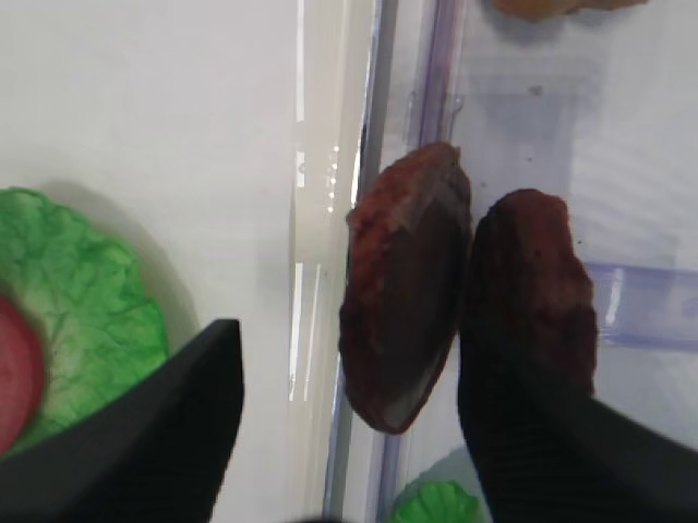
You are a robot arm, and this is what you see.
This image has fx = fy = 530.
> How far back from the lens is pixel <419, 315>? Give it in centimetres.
15.2 centimetres
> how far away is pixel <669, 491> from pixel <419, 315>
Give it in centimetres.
9.6 centimetres
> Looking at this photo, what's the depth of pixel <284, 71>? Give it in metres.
0.209 metres
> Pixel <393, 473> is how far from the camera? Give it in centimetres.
23.7 centimetres
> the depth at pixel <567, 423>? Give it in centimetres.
7.6 centimetres
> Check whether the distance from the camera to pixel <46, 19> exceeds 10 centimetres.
yep
